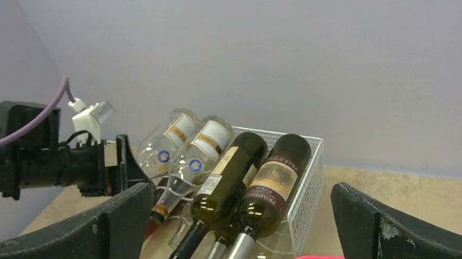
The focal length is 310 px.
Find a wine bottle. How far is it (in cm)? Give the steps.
Pixel: (264, 201)
Edge pixels: (243, 199), (281, 217)
Span in pixels = sqrt((281 - 243)^2 + (217 - 199)^2) = 42 px
Physical span ≈ 6.6 cm
Depth = focal length * physical span / span in pixels = 310 * 6.6 / 42 = 48.7 cm
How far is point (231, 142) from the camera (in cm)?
64.5
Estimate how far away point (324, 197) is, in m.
0.680
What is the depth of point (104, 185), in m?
0.477
